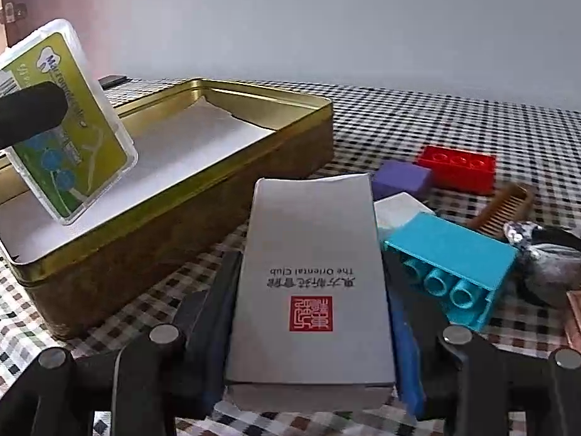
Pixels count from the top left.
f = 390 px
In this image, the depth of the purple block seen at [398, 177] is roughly 11 inches.
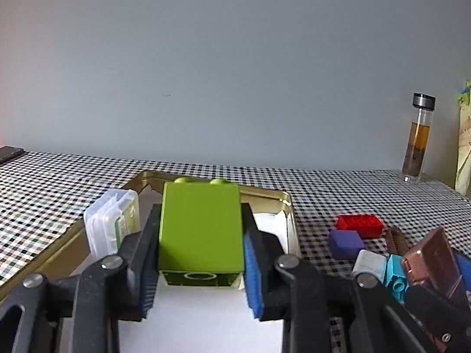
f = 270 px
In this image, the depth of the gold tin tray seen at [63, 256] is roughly 8 inches.
